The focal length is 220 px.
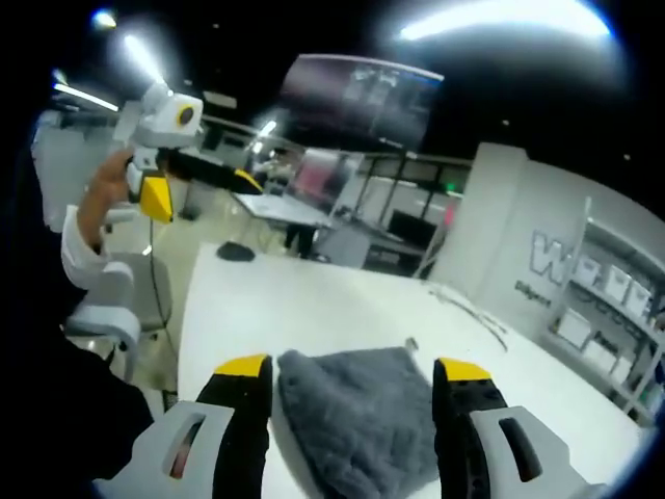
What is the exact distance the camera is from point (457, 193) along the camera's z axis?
3.67 metres

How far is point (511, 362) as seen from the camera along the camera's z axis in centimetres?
47.9

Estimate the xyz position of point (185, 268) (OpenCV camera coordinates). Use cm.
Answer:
(-152.3, 10.6, 168.6)

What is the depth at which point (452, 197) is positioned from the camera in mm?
3757

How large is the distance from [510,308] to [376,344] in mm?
2911

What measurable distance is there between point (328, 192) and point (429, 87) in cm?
51.3

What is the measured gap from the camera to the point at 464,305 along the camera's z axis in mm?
928

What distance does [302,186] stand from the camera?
2.650ft

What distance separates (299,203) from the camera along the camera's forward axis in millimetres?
775

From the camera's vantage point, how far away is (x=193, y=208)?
299.4 cm

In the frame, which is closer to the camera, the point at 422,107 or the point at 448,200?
the point at 422,107

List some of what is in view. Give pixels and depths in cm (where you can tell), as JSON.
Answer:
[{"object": "towel", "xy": [358, 416], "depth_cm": 16.3}, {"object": "chair", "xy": [104, 301]}]

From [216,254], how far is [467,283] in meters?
3.00

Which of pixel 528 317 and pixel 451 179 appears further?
pixel 451 179

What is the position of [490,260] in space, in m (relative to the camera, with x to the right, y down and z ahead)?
(1.937, 0.038, 2.499)

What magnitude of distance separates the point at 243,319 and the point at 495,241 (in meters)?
3.06

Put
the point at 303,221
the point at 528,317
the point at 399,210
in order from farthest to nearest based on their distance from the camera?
the point at 399,210
the point at 528,317
the point at 303,221

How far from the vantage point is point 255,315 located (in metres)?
0.33
